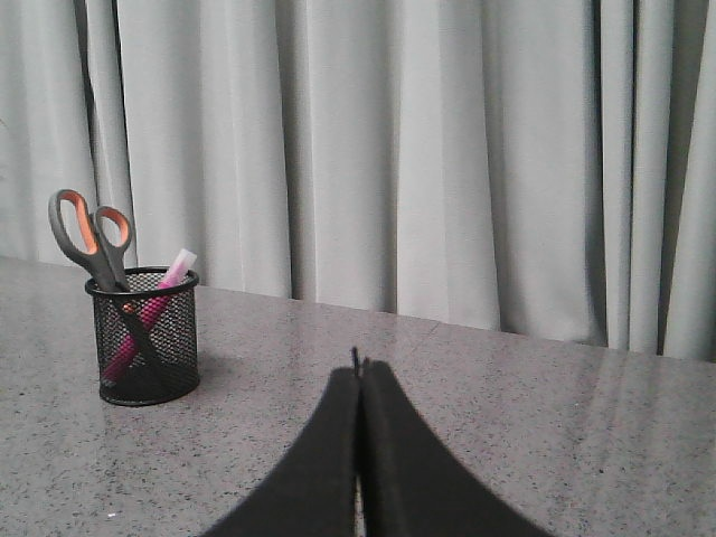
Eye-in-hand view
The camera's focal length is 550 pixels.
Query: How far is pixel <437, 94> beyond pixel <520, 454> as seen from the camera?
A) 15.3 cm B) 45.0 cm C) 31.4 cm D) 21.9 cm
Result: D) 21.9 cm
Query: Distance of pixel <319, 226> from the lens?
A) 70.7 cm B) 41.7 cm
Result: A) 70.7 cm
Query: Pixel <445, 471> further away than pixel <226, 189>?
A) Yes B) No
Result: B) No
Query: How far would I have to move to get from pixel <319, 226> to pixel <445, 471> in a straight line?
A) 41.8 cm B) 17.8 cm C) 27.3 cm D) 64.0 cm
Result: D) 64.0 cm
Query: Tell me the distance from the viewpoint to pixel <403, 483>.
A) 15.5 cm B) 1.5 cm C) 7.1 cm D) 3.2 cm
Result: C) 7.1 cm
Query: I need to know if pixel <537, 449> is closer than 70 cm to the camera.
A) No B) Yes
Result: B) Yes
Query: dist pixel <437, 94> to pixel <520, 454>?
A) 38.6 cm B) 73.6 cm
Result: A) 38.6 cm
